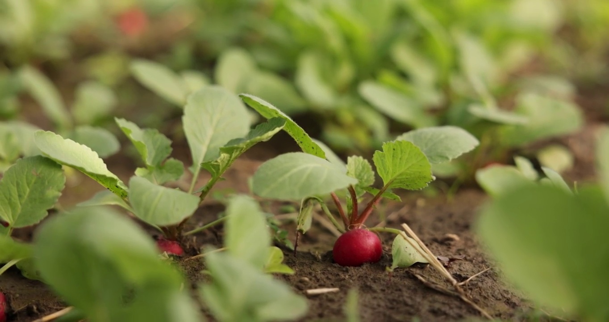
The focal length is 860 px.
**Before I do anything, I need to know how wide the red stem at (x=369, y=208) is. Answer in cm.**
Around 0.4 centimetres

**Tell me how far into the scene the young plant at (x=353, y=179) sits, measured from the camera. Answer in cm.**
Around 42.6 centimetres

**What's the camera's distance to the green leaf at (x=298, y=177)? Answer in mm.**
Around 412 millimetres

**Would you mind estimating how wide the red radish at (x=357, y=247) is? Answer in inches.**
Around 1.0 inches

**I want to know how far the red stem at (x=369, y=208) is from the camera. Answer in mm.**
Around 481 millimetres

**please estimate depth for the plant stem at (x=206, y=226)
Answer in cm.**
Around 47.7 centimetres

